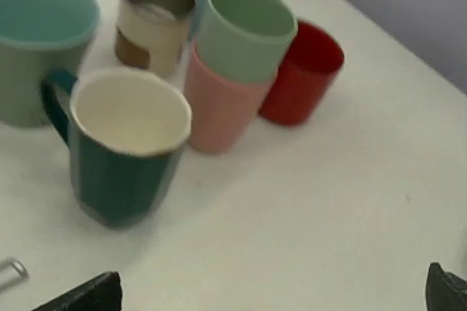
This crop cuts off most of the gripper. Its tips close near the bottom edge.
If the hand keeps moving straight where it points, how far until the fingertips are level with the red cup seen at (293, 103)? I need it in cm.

37.2 cm

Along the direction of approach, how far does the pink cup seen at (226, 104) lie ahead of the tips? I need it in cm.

29.2 cm

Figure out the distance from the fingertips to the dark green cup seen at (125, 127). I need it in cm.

29.5 cm

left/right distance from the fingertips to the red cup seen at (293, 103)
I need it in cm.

right by 0.4 cm

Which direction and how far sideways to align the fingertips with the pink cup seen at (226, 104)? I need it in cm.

left by 5.4 cm

